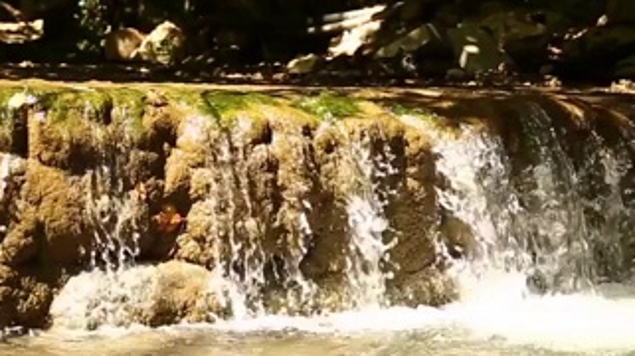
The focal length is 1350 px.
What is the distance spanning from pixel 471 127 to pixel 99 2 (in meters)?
12.5

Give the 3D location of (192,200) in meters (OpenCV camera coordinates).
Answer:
(-0.69, 0.13, 7.54)

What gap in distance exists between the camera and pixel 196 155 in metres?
7.58

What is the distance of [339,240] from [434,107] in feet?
3.96

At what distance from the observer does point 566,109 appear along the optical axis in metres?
8.76

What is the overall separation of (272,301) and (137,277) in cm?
76

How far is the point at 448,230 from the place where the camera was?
8.04 meters

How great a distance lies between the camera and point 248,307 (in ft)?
24.3

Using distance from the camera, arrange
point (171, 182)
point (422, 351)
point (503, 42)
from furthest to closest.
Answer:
point (503, 42)
point (171, 182)
point (422, 351)

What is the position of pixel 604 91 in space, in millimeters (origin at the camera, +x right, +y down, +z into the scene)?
(2270, -681, 10649)

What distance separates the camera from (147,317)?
711cm

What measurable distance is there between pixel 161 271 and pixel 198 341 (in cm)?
79

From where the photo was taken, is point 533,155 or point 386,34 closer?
point 533,155

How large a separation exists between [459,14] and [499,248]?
813 centimetres

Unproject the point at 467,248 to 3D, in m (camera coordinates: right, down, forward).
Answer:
(0.90, 0.42, 8.05)

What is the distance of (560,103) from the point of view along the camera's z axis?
8.84m

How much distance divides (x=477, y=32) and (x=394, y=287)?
23.9ft

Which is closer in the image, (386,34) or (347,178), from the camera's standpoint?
(347,178)

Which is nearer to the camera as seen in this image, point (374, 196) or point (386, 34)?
point (374, 196)

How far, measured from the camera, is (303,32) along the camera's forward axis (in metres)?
17.6

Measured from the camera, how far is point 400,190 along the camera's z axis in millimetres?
7963

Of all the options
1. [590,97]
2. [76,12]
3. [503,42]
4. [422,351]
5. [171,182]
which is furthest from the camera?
[76,12]

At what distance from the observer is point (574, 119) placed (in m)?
8.71
